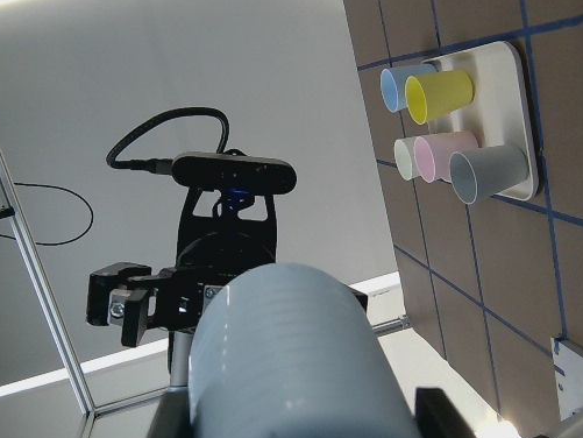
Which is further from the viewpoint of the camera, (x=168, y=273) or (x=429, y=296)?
(x=429, y=296)

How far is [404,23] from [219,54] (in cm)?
118.1

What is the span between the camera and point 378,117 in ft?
4.269

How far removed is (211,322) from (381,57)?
1101 millimetres

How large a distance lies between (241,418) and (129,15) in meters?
2.095

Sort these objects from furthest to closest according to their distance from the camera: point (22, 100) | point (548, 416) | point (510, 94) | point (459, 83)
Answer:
point (22, 100)
point (548, 416)
point (459, 83)
point (510, 94)

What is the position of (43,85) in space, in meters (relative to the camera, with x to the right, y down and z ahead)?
(-0.938, -0.505, 1.999)

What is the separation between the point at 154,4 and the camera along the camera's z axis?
197.4cm

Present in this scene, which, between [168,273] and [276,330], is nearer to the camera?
[276,330]

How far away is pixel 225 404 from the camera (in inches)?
5.40

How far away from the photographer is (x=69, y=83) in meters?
2.009

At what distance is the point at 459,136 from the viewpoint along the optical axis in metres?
0.878

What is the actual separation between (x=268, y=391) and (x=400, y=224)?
127.2cm

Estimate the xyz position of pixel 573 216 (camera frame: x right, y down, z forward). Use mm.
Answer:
(356, -4, 703)

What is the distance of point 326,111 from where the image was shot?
219.3 cm

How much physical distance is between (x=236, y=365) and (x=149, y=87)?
2.061 meters

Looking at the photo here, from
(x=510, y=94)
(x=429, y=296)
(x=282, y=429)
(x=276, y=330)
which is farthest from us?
(x=429, y=296)

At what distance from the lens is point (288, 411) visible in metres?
0.123

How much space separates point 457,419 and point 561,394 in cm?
80.2

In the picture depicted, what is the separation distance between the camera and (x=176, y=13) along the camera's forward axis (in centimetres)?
199.6

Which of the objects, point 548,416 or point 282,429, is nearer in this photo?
point 282,429

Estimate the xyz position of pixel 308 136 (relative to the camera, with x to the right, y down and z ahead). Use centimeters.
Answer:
(7.0, -33.5, 221.3)

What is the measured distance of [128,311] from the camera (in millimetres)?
350
